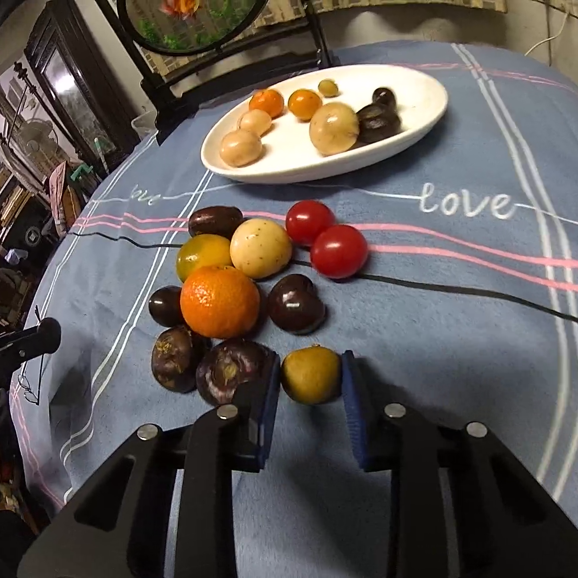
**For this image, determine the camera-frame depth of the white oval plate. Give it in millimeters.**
Around 244 mm

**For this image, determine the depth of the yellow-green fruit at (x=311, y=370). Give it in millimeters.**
Around 112 mm

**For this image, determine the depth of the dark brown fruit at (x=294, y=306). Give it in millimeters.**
Around 137 mm

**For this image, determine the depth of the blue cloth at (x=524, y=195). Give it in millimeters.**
Around 136 mm

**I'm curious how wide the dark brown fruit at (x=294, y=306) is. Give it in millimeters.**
Around 28 mm

